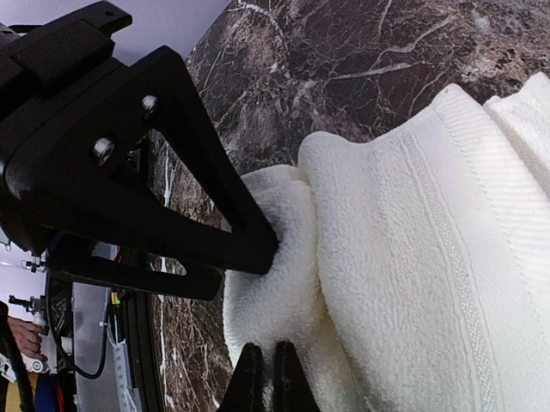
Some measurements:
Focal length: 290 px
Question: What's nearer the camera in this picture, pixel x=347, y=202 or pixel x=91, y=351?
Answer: pixel x=347, y=202

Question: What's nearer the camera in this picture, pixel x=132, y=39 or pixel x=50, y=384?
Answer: pixel x=132, y=39

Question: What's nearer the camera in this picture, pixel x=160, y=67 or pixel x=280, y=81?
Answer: pixel x=160, y=67

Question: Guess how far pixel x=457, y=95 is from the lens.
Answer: 8.3 cm

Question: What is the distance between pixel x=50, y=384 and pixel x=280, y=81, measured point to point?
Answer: 107.8 cm

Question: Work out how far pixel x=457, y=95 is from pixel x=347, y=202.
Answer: 5.6 cm

